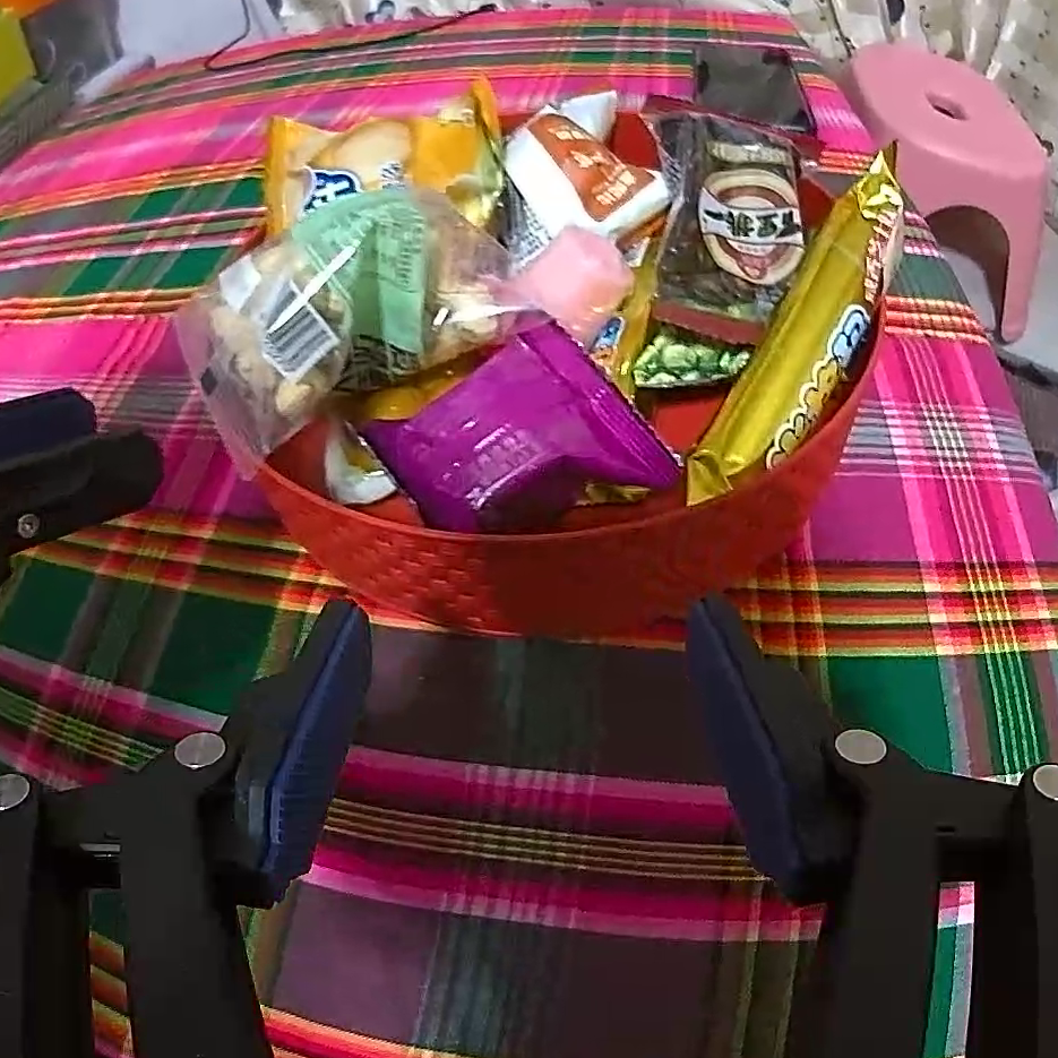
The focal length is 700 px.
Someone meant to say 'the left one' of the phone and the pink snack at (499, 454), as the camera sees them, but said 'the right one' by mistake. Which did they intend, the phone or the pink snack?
the pink snack
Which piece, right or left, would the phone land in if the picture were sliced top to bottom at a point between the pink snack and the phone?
right
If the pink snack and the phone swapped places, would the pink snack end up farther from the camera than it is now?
yes
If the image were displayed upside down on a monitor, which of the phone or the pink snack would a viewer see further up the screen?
the pink snack
